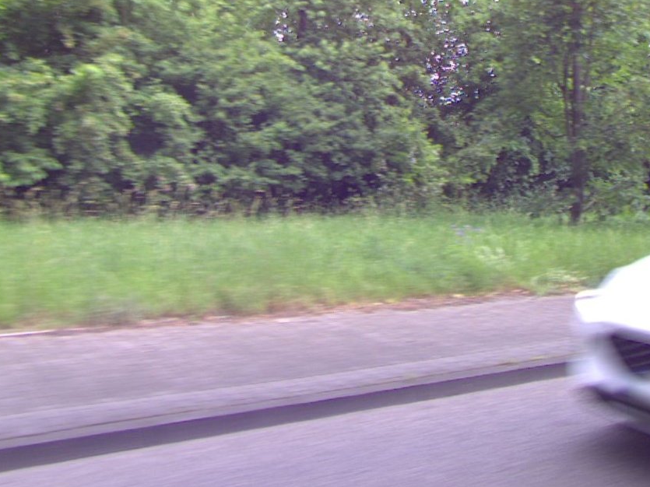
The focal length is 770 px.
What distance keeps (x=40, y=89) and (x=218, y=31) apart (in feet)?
19.1

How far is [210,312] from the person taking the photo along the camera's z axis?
7.95m

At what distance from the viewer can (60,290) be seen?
7.87 metres

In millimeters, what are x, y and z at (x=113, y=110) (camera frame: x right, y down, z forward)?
(-4331, -2617, 15345)

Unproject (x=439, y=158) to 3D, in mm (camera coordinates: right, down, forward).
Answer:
(3291, -2385, 22254)

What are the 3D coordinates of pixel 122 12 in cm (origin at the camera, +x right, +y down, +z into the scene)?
(-437, -478, 1605)

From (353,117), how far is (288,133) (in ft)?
8.61

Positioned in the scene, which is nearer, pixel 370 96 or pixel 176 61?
pixel 176 61

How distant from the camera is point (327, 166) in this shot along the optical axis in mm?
19282

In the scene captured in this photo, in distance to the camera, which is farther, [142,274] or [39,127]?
[39,127]

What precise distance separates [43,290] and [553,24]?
35.8ft

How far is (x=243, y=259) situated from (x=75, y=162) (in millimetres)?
5692

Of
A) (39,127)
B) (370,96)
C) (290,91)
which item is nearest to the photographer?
(39,127)

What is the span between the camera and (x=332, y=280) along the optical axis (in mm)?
8972

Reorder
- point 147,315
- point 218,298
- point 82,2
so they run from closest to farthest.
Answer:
point 147,315
point 218,298
point 82,2

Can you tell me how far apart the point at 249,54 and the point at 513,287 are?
816 centimetres

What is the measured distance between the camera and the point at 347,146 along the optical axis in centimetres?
1949

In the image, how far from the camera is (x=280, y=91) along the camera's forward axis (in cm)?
1754

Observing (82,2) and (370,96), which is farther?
(370,96)

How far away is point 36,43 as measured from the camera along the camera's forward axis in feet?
49.7

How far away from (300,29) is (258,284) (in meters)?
15.0

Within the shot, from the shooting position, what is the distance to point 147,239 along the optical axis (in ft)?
29.5

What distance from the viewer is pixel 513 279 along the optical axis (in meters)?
10.5
